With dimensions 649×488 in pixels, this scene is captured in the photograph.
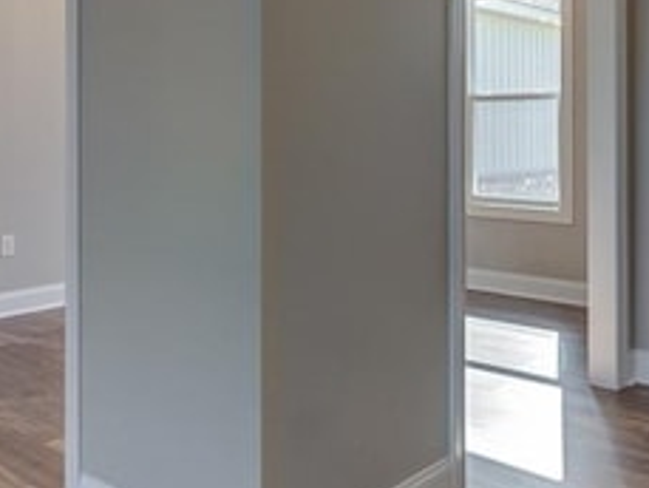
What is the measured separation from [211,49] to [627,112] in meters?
2.20

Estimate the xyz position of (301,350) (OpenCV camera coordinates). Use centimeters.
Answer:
(-5, 25, 209)

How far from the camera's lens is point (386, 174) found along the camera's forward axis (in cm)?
227

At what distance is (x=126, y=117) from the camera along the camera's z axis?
2.28m

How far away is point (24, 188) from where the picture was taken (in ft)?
17.0

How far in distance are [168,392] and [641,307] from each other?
2.29m

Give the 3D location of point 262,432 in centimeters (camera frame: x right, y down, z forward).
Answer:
(-14, 42, 201)

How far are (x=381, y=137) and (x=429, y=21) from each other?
41 centimetres

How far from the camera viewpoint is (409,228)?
7.79ft

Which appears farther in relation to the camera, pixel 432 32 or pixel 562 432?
pixel 562 432

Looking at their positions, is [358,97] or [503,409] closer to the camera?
[358,97]

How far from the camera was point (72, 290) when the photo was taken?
256cm

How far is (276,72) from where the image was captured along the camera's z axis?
1.92 m

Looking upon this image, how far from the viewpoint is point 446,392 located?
2589 mm

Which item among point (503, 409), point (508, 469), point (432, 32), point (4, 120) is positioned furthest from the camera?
point (4, 120)

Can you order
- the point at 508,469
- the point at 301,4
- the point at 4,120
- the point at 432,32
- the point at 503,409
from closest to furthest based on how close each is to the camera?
the point at 301,4 → the point at 432,32 → the point at 508,469 → the point at 503,409 → the point at 4,120

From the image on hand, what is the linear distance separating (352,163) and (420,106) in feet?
1.11

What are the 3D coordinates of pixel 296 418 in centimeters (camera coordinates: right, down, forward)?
(-6, 41, 209)

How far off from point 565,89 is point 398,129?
3176mm

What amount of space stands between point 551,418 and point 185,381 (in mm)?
1707

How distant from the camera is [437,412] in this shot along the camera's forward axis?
2.56m

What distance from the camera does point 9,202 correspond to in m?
5.13

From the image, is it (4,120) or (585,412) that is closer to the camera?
(585,412)
